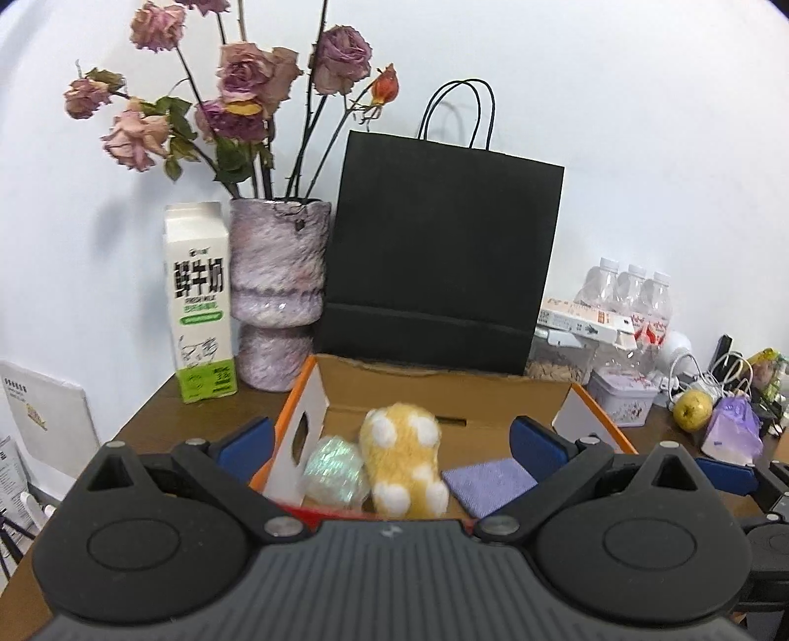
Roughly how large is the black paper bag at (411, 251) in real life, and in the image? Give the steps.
Real size: about 24.7 cm
Edge pixels: (330, 239), (546, 273)
Size in pixels = sqrt((546 - 330)^2 + (273 - 239)^2) = 219 px
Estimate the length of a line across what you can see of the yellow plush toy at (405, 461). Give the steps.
Real size: about 5.3 cm
Edge pixels: (366, 467), (437, 457)
Size in pixels = sqrt((437 - 366)^2 + (467 - 457)^2) = 72 px
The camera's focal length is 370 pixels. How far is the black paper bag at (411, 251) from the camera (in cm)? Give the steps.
Distance = focal length * real size / size in pixels = 370 * 24.7 / 219 = 41.7 cm
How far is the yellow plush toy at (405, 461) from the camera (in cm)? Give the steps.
Distance = focal length * real size / size in pixels = 370 * 5.3 / 72 = 27.2 cm
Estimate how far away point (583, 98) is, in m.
0.425
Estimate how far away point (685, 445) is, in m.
0.404
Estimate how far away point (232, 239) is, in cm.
38.4
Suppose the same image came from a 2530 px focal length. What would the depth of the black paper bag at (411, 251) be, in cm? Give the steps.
Distance = focal length * real size / size in pixels = 2530 * 24.7 / 219 = 285.3 cm
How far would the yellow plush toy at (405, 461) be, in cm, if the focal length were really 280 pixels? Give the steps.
Distance = focal length * real size / size in pixels = 280 * 5.3 / 72 = 20.6 cm
